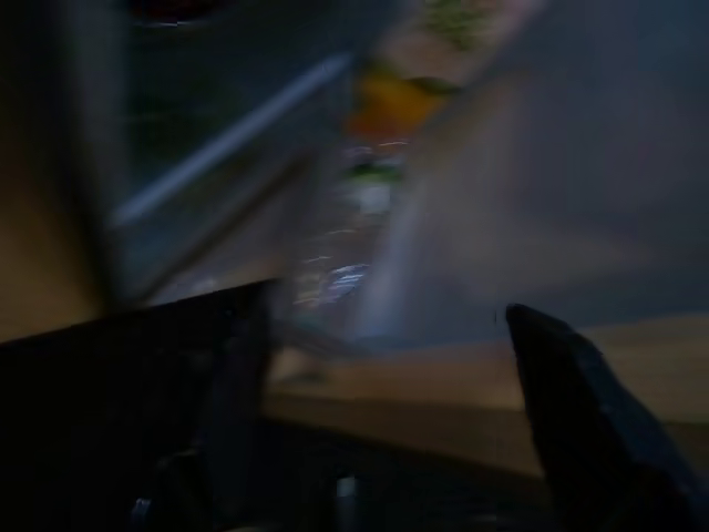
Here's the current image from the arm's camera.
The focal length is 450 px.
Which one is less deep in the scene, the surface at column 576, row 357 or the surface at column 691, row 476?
the surface at column 691, row 476
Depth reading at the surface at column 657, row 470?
around 6.2 centimetres
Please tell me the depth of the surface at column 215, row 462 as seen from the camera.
around 7.9 centimetres
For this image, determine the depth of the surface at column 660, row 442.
around 6.5 centimetres
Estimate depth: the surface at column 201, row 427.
around 7.3 centimetres
